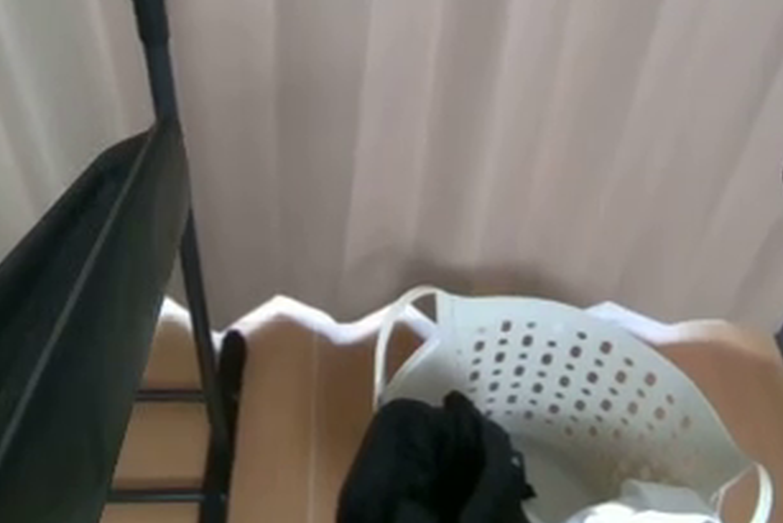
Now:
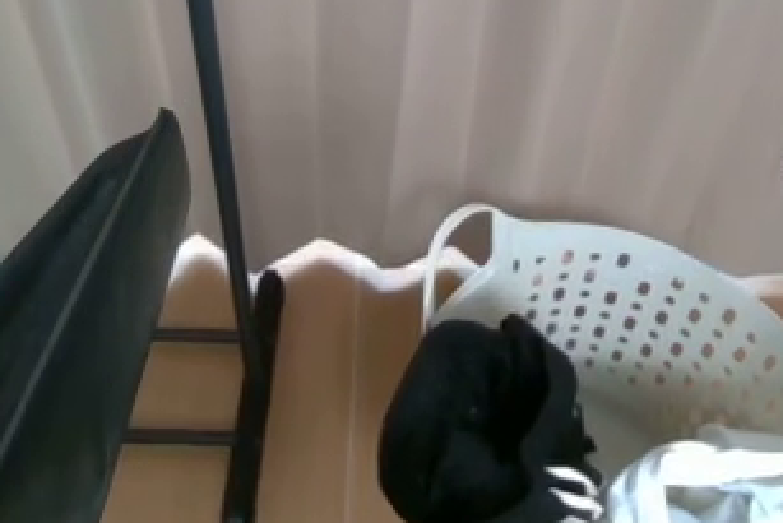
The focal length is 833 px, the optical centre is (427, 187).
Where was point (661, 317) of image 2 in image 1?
[592, 377]
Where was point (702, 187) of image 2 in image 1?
[632, 248]
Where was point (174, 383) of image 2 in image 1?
[147, 442]
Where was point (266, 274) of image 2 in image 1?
[229, 333]
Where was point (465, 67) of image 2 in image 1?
[411, 151]
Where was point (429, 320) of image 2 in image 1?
[380, 390]
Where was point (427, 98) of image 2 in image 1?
[377, 178]
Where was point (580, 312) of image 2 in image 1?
[519, 371]
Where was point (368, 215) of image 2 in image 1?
[324, 278]
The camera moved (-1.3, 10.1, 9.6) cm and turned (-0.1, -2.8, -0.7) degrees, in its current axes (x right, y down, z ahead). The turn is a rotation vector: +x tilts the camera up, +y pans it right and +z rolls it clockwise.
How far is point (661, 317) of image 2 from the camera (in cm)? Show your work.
Match in image 1: (592, 377)
Lens distortion: small
With the camera's turn undone = (592, 377) rotated by (0.1, 2.8, 0.7) degrees = (632, 380)
Disparity in y = 380 - 317 = 63 px
Pixels from centre = 380 - 187 = 193 px
Depth = (focal length * move down - pixels from centre * move ahead) / disparity = (833 * 10.1 - 193 * 9.6) / 63 = (8413.3 - 1852.8) / 63 = 6560.5 / 63 = 104.1 cm
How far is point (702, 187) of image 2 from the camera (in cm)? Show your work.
Match in image 1: (632, 248)
Lens distortion: small
With the camera's turn undone = (632, 248) rotated by (0.1, 2.8, 0.7) degrees = (675, 250)
Disparity in y = 250 - 187 = 63 px
Pixels from centre = 250 - 187 = 63 px
Depth = (focal length * move down - pixels from centre * move ahead) / disparity = (833 * 10.1 - 63 * 9.6) / 63 = (8413.3 - 604.8) / 63 = 7808.5 / 63 = 123.9 cm
